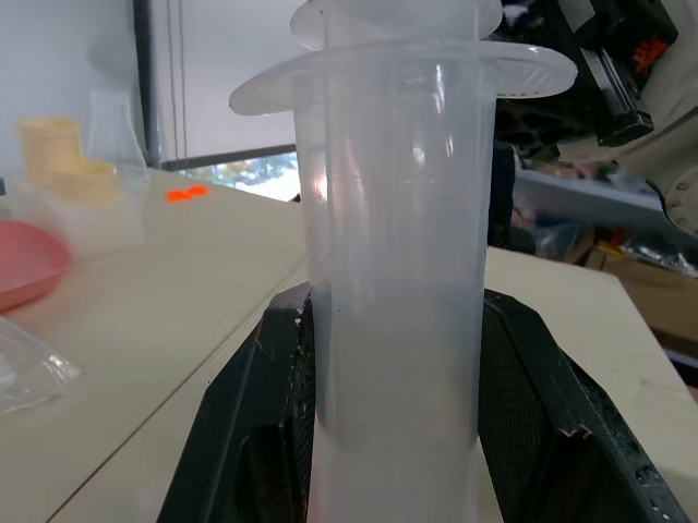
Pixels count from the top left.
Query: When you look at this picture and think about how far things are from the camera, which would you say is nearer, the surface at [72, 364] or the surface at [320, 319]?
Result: The surface at [320, 319]
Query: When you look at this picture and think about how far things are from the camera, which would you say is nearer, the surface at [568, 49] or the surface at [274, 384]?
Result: The surface at [274, 384]
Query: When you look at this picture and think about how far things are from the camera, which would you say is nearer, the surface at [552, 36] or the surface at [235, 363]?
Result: The surface at [235, 363]
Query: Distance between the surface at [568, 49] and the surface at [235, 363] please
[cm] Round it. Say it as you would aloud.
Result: Twelve centimetres
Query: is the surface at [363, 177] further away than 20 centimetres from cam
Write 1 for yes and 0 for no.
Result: 0
